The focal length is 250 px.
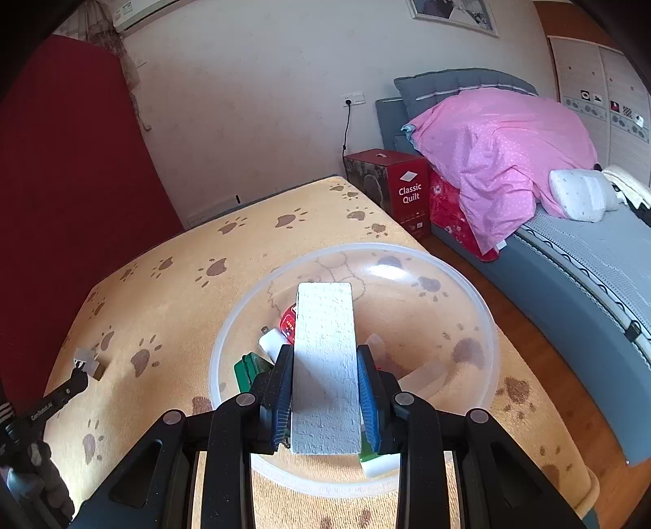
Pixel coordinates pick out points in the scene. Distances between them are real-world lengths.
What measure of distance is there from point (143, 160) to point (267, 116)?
0.832m

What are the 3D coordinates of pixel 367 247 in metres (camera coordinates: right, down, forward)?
(0.041, -0.041, 0.254)

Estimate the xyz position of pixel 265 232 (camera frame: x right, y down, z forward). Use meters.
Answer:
(-0.102, -0.091, 0.402)

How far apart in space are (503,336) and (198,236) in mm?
533

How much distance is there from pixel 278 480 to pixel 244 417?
81mm

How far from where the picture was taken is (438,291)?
0.748 ft

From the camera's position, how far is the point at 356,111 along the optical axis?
139.2cm

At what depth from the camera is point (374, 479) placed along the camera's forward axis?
0.106 metres

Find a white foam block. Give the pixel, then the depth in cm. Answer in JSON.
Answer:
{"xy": [325, 366], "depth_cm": 11.0}

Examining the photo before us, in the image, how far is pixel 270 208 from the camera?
1.561 feet

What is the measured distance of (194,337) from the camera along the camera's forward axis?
0.258 metres

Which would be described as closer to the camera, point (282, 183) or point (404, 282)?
point (404, 282)

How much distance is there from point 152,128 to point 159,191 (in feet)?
1.494

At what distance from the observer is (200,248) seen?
42.5 cm

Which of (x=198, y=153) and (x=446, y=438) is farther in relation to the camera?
(x=198, y=153)

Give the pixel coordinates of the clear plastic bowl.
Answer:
[468,309]

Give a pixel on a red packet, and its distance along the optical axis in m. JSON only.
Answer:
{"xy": [288, 323], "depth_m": 0.188}

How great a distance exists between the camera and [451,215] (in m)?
1.174

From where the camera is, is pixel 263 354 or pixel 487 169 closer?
pixel 263 354

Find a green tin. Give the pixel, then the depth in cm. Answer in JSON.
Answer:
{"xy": [249, 368], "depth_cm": 16.3}

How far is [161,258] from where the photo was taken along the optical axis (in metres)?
0.448
